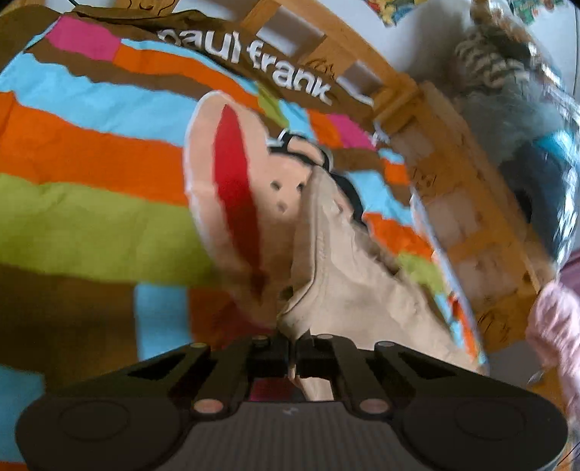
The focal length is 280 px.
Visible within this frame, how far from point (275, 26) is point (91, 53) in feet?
1.352

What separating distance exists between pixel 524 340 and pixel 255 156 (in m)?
0.751

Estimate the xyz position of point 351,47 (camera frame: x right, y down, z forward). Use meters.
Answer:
(0.151, -0.475, 0.586)

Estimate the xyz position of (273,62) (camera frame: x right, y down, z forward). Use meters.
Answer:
(-0.034, -0.350, 0.493)

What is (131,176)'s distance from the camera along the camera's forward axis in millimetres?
228

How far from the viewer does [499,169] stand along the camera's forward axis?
573mm

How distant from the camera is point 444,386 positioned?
0.059 m

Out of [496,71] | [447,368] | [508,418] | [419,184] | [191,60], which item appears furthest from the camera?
[419,184]

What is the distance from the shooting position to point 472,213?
2.116ft

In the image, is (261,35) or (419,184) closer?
(261,35)

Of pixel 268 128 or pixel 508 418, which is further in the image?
pixel 268 128

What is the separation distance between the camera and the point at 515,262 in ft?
1.776

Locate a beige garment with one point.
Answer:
(350, 281)

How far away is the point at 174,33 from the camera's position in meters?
0.385

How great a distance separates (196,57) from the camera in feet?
1.247

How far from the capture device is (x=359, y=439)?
45 millimetres

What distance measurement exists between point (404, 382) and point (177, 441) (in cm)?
6.0

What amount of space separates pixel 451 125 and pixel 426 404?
0.869 m

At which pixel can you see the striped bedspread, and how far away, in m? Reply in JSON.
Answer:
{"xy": [83, 152], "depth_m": 0.203}
